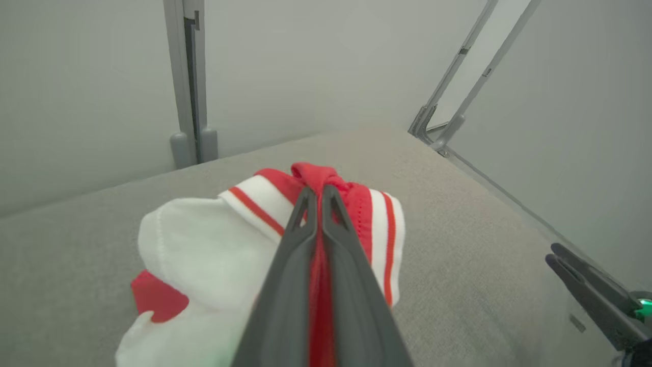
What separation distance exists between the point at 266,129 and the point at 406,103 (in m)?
0.63

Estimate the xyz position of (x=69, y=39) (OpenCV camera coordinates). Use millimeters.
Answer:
(-388, -213, 357)

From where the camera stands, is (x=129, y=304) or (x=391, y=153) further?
(x=391, y=153)

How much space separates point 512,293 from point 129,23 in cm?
71.7

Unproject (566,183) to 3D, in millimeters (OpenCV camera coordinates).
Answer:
(782, 16, 768)

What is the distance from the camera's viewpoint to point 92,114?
443 mm

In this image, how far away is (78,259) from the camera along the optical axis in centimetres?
23.6

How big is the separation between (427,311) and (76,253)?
38.0 centimetres

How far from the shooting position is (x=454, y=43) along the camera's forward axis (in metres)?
0.92

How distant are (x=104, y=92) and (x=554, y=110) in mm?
1153

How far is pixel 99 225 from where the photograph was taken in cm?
26.8

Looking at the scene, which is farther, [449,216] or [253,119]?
[253,119]

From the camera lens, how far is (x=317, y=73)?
26.67 inches

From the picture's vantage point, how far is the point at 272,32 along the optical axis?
533 mm

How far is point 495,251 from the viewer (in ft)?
1.28

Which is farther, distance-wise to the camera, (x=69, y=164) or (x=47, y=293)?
(x=69, y=164)

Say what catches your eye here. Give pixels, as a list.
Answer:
- garment (204,239)

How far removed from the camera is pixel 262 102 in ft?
2.12
